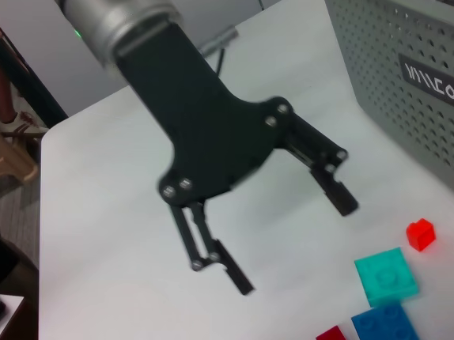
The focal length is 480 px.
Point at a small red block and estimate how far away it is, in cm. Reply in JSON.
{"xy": [420, 232], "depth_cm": 31.9}
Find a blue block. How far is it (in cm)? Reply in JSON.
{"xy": [387, 322], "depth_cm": 29.1}
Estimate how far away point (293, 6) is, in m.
0.68
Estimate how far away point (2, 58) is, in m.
1.07
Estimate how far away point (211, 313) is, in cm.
35.5
